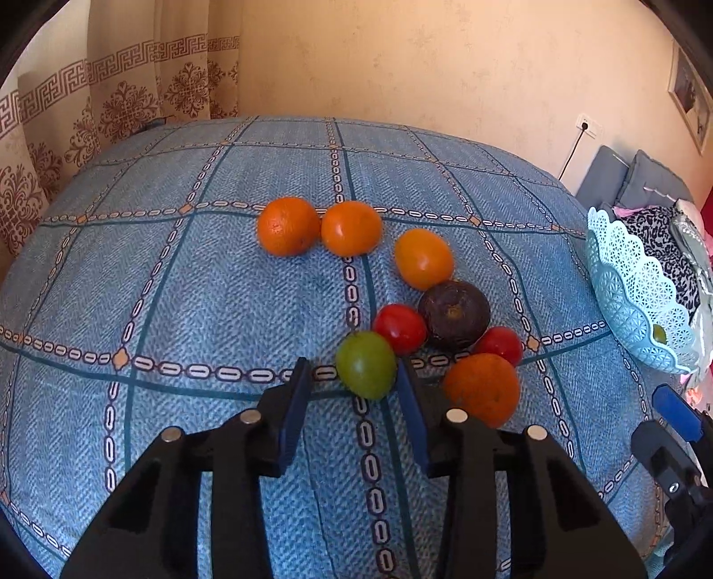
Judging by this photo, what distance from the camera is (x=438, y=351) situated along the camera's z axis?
0.145 metres

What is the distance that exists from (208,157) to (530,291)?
0.326 metres

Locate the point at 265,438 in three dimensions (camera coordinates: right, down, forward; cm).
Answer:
(-2.6, 4.3, 7.1)

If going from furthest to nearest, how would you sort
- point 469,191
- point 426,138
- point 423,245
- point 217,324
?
point 426,138 > point 469,191 > point 423,245 > point 217,324

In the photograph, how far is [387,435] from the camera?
11.2 centimetres

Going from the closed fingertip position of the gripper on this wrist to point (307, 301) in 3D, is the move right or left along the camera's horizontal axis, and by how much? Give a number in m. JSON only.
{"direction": "left", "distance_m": 0.025}

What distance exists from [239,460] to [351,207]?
14.8 cm

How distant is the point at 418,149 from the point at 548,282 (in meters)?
0.240

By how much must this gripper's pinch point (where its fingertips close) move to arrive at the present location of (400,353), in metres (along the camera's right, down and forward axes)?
(0.023, -0.007, -0.003)

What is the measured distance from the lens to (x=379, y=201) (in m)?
0.220

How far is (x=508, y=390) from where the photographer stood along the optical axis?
0.102 meters

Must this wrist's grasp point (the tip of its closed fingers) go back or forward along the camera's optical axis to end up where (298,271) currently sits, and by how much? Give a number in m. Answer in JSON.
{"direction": "forward", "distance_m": 0.034}

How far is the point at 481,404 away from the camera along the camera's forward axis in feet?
0.331

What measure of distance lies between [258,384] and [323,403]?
32mm

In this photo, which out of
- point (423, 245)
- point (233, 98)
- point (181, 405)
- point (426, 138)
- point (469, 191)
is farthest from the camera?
point (233, 98)

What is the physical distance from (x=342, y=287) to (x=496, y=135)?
116.5cm

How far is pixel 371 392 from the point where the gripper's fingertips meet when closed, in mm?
21

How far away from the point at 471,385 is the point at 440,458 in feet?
0.166

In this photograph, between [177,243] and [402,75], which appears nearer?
[177,243]

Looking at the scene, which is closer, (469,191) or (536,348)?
(536,348)

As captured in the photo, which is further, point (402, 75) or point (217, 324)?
point (402, 75)

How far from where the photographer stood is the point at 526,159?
0.968 metres

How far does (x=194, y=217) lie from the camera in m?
0.174

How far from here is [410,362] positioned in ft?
0.356

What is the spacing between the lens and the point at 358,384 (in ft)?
0.367

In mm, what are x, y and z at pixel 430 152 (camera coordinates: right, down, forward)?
(106, -195, 330)

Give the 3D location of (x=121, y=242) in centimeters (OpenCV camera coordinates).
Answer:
(-17.6, -4.0, 14.9)
